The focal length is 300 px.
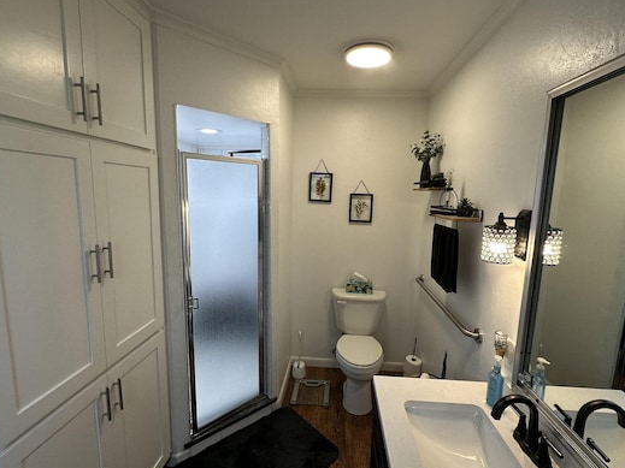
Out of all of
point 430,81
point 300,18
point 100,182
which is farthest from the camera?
point 430,81

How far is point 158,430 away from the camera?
5.39 feet

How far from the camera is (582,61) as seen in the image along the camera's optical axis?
36.7 inches

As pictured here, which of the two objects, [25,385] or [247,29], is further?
[247,29]

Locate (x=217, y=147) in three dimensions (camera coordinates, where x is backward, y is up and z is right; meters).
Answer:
(-2.63, 0.76, -0.84)

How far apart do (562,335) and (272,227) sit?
5.30 ft

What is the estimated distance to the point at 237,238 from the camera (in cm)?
200

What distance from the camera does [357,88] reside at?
2.45m

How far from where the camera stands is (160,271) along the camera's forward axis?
1612 millimetres

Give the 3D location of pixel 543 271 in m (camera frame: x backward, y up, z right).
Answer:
(-1.07, -0.14, 0.85)

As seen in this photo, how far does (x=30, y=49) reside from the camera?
937mm

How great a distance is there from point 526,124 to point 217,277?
181cm

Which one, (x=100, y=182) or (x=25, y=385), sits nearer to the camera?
(x=25, y=385)

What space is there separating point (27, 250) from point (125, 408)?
2.90 feet

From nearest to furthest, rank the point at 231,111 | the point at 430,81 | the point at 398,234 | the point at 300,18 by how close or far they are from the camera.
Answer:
the point at 300,18 → the point at 231,111 → the point at 430,81 → the point at 398,234

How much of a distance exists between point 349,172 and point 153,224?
1.66 meters

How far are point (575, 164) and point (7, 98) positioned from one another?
1753mm

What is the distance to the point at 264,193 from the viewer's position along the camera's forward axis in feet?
6.76

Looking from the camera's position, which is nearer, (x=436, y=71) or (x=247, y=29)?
(x=247, y=29)

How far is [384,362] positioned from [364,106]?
238 cm

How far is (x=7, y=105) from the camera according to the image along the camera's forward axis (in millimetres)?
873

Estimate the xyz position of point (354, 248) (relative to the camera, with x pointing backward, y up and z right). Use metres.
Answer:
(-2.72, -0.13, 0.39)

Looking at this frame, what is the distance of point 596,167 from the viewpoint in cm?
89
